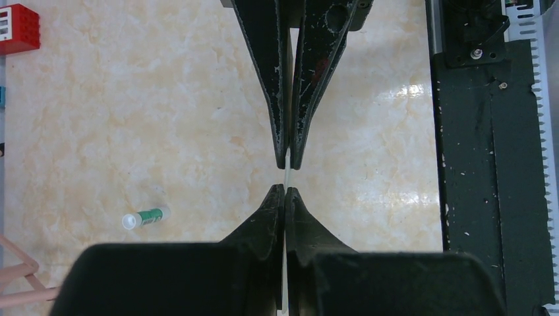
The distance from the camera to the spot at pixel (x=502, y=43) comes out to 14.2 in.
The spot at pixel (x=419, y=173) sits 15.0 in from the camera.
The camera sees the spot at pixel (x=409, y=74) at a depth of 15.3 in.
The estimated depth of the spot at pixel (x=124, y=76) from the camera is 18.2 in.
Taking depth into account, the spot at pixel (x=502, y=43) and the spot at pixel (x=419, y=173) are 7.7 in apart.
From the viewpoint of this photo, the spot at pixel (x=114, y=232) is 17.8 in away.
